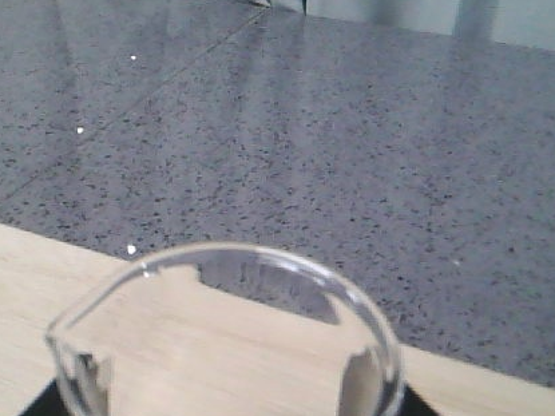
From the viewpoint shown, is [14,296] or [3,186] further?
[3,186]

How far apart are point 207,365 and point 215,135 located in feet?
0.719

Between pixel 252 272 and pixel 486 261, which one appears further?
pixel 486 261

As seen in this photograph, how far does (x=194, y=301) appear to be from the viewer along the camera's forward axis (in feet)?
0.357

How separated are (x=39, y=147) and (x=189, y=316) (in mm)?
220

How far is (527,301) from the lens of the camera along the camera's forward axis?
23.1 centimetres

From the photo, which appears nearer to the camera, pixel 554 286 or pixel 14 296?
pixel 14 296

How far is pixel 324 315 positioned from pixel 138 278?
0.101ft

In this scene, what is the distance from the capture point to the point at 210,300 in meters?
0.109

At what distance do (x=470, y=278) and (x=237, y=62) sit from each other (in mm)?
225

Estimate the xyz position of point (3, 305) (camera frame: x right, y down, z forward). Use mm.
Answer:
(-79, 28, 183)

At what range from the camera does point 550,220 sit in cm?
27.6

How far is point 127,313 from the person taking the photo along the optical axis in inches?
4.11

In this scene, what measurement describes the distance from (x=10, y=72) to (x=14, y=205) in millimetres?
144

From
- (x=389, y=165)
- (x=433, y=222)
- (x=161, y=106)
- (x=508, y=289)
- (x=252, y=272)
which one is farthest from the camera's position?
(x=161, y=106)

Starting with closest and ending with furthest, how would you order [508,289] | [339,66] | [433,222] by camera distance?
[508,289] < [433,222] < [339,66]

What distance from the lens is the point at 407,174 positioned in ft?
0.985

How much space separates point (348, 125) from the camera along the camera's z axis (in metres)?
0.341

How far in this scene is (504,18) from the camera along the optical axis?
0.470 meters

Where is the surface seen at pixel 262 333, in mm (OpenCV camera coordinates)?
(-3, 22, 112)

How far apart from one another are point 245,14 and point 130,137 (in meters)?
0.206

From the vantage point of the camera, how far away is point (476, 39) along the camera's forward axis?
0.461 m

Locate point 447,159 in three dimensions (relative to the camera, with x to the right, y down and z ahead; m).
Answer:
(0.079, -0.022, 0.315)
